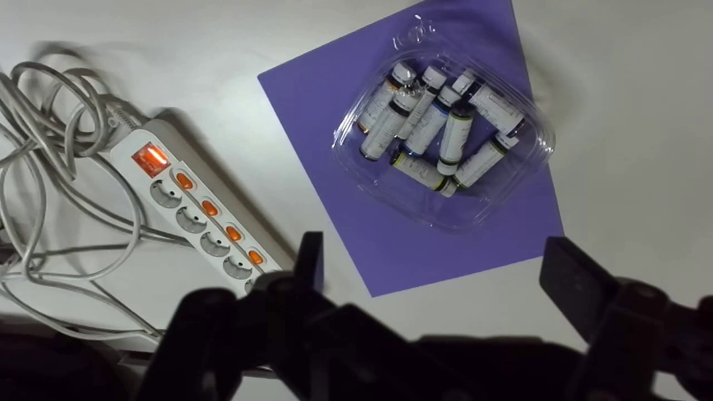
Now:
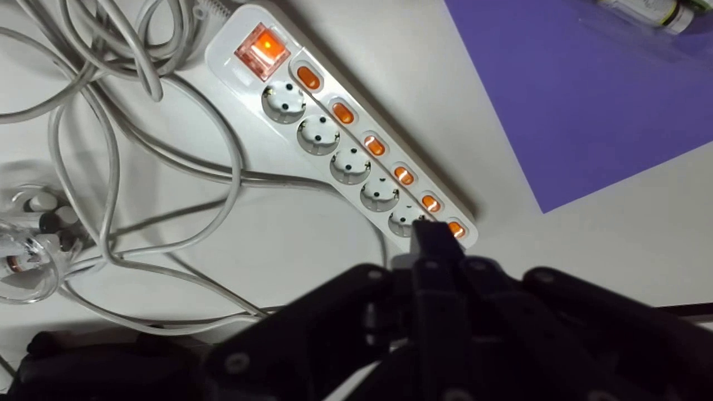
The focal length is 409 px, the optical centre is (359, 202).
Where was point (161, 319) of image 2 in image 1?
[77, 323]
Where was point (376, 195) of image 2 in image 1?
[240, 264]
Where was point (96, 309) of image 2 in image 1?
[24, 307]
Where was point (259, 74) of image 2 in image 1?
[149, 173]
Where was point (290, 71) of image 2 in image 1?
[171, 174]
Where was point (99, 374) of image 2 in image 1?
[17, 360]
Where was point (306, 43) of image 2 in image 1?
[185, 157]
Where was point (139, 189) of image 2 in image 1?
[65, 226]
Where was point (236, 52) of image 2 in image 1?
[132, 156]
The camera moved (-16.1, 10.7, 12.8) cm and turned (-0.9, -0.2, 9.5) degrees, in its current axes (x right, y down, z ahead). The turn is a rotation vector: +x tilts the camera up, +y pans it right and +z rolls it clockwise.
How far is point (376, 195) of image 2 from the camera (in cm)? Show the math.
Same point in image 1: (240, 264)
Lens distortion: small
Corrected for the turn = (240, 264) rotated by (0.9, 0.2, -9.5) degrees = (253, 276)
Disparity in x = 253 − 376 = -123 px
Pixels from centre = 253 − 359 = -106 px
Depth = (focal length × move right − pixels from centre × move ahead) / disparity = (409 × (-16.1) − (-106) × 12.8) / (-123) = (-6584.9 − (-1356.8)) / (-123) = -5228.1 / (-123) = 42.5 cm
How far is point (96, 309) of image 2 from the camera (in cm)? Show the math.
Same point in image 1: (24, 307)
Lens distortion: small
Corrected for the turn = (24, 307) rotated by (0.9, 0.2, -9.5) degrees = (49, 353)
Disparity in x = 49 − 96 = -47 px
Pixels from centre = 49 − 359 = -310 px
Depth = (focal length × move right − pixels from centre × move ahead) / disparity = (409 × (-16.1) − (-310) × 12.8) / (-47) = (-6584.9 − (-3968)) / (-47) = -2616.9 / (-47) = 55.7 cm
